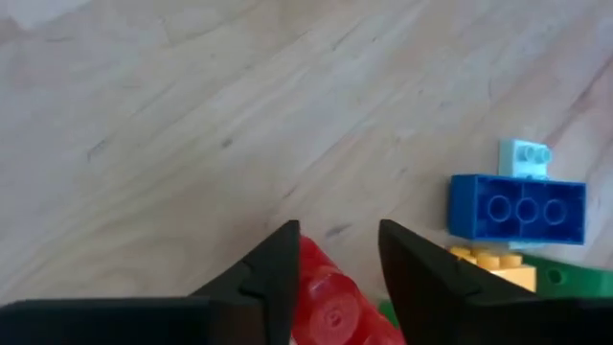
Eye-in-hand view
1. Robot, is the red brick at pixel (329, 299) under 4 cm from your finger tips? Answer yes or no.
Yes.
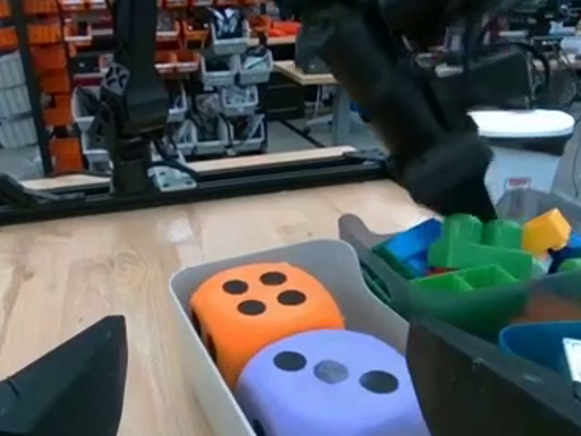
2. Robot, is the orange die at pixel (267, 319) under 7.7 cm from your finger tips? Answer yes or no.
No.
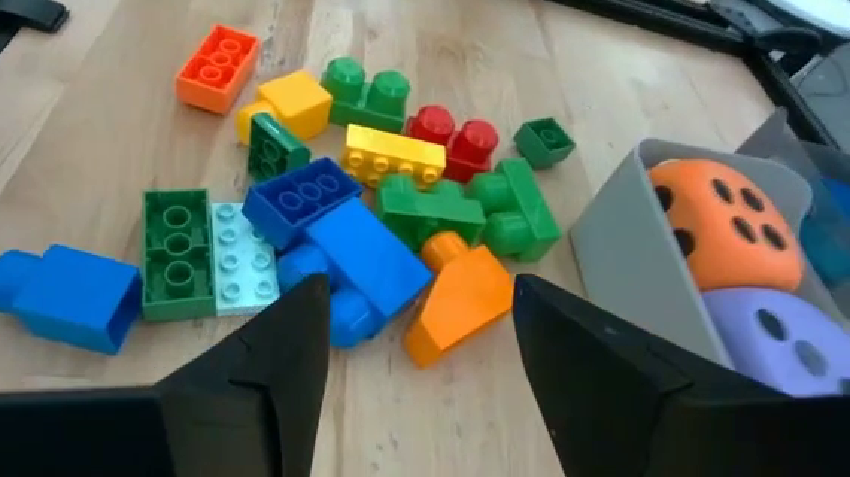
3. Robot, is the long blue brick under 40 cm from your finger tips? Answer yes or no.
Yes.
